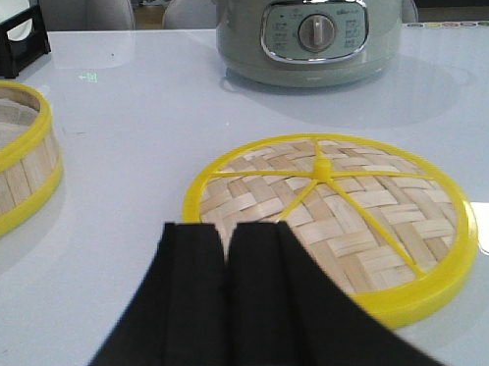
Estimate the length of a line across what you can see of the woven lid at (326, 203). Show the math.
True size ≈ 21.3 cm
Edges: (227, 154), (467, 273)
Size in pixels = √((467 - 227)² + (273 - 154)²) = 268 px
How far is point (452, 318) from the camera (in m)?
0.299
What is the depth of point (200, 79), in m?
0.667
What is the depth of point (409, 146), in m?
0.482
